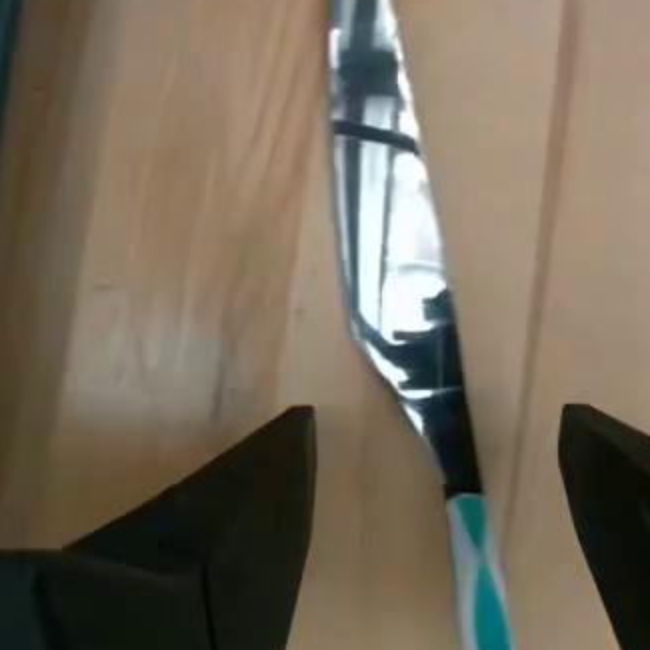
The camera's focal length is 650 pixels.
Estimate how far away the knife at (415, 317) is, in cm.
11.9
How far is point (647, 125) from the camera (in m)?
0.13
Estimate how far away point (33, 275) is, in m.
0.12
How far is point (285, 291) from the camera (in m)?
0.12
